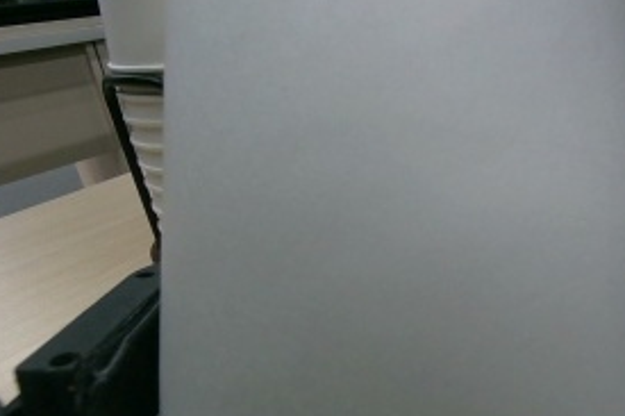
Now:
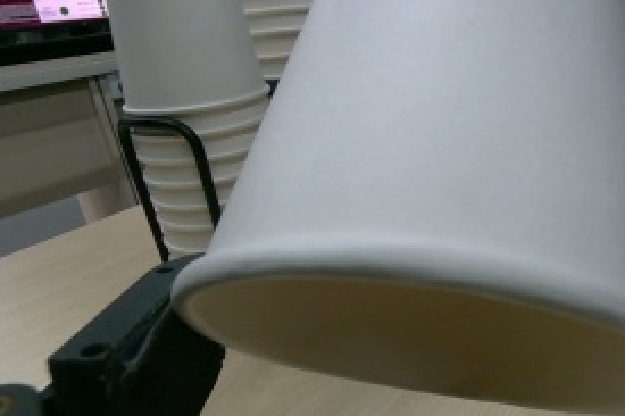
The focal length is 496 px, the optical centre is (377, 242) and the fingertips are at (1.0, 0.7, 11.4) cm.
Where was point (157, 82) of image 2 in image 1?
[144, 38]
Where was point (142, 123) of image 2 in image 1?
[126, 81]
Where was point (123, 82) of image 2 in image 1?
[107, 39]
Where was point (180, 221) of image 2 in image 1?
[168, 185]
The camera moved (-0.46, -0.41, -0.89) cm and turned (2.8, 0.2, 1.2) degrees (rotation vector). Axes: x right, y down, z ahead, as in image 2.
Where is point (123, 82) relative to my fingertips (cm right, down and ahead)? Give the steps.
Same point in image 1: (107, 39)
Lens distortion: small
Without the rotation = (107, 39) rotated by (-2.8, -0.2, -1.2) degrees = (106, 72)
Parallax in x = 106 - 123 = -17 px
Pixels from centre = 106 - 377 = -271 px
Depth = (focal length * move right - pixels from centre * move ahead) / parallax = (496 * (-0.46) - (-271) * (-0.89)) / (-17) = (-228.16 - 241.19) / (-17) = -469.35 / (-17) = 27.6 cm
Right of the camera: about -14.3 cm
Down from the camera: about -9.0 cm
Offset = (right, down, depth) - fingertips = (-14.3, -9.0, 27.6) - (1.0, 0.7, 11.4) = (-15.3, -9.7, 16.2) cm
Between the fingers? no
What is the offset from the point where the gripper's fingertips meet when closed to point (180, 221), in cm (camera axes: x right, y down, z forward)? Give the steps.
Same point in image 1: (168, 185)
Lens distortion: small
Without the rotation = (168, 185) rotated by (-2.8, -0.2, -1.2) degrees = (166, 214)
Parallax in x = 166 - 180 = -14 px
Pixels from centre = 166 - 377 = -211 px
Depth = (focal length * move right - pixels from centre * move ahead) / parallax = (496 * (-0.46) - (-211) * (-0.89)) / (-14) = (-228.16 - 187.79) / (-14) = -415.95 / (-14) = 29.7 cm
Right of the camera = (x - centre x) * depth / focal length = (180 - 377) * 29.7 / 496 = -11.8 cm
Down from the camera = (y - centre y) * depth / focal length = (221 - 242) * 29.7 / 496 = -1.3 cm
Offset = (right, down, depth) - fingertips = (-11.8, -1.3, 29.7) - (1.0, 0.7, 11.4) = (-12.8, -2.0, 18.3) cm
Between the fingers? no
